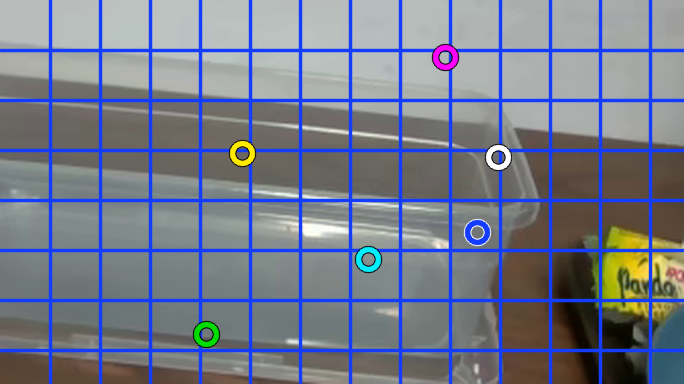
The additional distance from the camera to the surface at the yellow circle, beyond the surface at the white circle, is 61mm.
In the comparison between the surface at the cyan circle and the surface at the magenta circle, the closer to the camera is the surface at the cyan circle.
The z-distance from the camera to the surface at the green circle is 333mm.
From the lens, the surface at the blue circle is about 289mm away.
